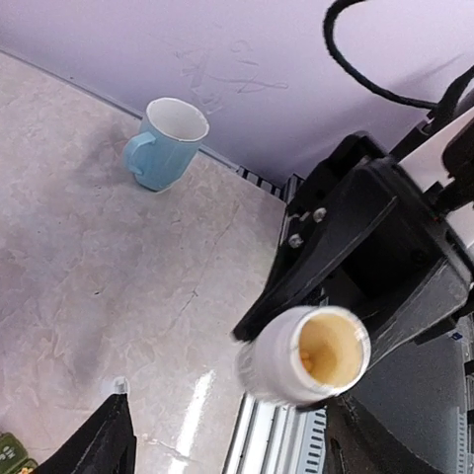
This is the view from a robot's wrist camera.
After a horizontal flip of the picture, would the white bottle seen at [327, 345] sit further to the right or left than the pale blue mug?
left
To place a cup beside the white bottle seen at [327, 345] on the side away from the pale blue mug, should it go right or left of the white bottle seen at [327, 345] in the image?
right
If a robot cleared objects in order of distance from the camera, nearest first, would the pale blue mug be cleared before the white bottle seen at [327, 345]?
no
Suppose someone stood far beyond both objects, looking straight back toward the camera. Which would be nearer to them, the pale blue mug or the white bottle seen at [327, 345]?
the pale blue mug
